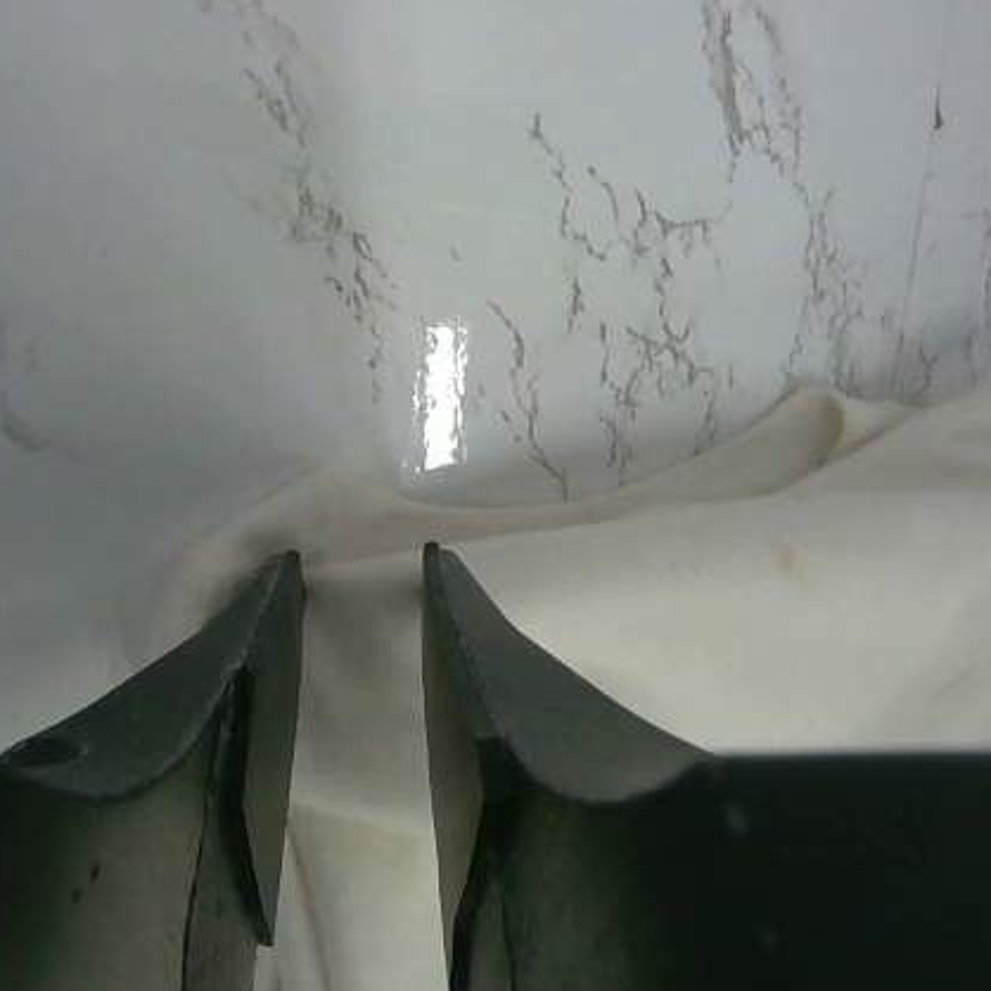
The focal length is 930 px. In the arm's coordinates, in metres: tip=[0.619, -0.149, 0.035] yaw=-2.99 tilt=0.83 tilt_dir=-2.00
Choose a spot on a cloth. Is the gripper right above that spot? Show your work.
Cloth: at (861, 577)
Going straight down, the gripper lands at: (326, 551)
Gap right in the picture ≈ 0.112 m
Gap up in the picture ≈ -0.017 m
Picture right, in the arm's axes = (cos(yaw), sin(yaw)) = (cos(-2.99), sin(-2.99)) = (-0.989, -0.151)
Picture up, in the arm's axes = (-sin(yaw), cos(yaw)) = (0.151, -0.989)
Move = gap right * picture right + gap up * picture up = 0.112 * (-0.989, -0.151) + (-0.017) * (0.151, -0.989) = (-0.113, 0.000) m
New position = tip + move = (0.619, -0.149) + (-0.113, 0.000) = (0.506, -0.149) m
Length of the move = sqrt((-0.113)^2 + 0.000^2) = 0.113 m
Lined up (within 0.02 m)? 0.113 >= 0.02, so no
